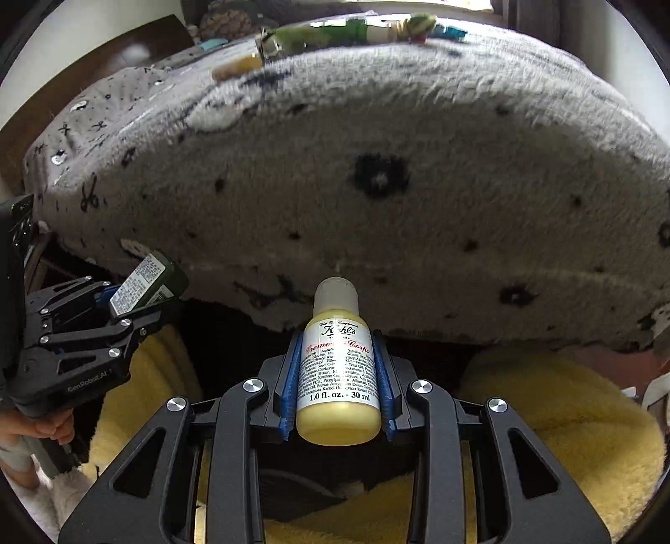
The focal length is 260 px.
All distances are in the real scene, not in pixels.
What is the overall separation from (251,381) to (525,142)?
15.5cm

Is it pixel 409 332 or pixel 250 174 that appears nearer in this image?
pixel 250 174

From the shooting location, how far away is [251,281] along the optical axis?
22.2 cm

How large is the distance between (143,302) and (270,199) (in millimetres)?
110

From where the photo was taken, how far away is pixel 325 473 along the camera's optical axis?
13.73 inches

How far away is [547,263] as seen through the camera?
4.52 inches

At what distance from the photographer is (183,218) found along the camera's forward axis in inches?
6.94

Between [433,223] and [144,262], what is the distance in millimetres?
197

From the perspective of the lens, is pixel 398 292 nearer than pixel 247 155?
No

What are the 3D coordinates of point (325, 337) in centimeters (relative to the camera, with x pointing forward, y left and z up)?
(9.8, 0.3, -2.4)

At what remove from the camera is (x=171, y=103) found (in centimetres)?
20.3

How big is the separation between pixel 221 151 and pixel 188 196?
0.147 feet

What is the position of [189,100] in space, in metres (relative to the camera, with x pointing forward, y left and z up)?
(0.173, 0.137, 0.166)

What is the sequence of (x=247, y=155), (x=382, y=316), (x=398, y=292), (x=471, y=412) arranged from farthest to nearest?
1. (x=382, y=316)
2. (x=398, y=292)
3. (x=247, y=155)
4. (x=471, y=412)

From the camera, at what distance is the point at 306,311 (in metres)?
0.242

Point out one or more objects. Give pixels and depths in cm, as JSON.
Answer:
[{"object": "small yellow lotion bottle", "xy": [338, 372], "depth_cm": 8.4}]

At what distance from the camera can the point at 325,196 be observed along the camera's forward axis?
13.4 centimetres

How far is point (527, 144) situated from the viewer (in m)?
0.086
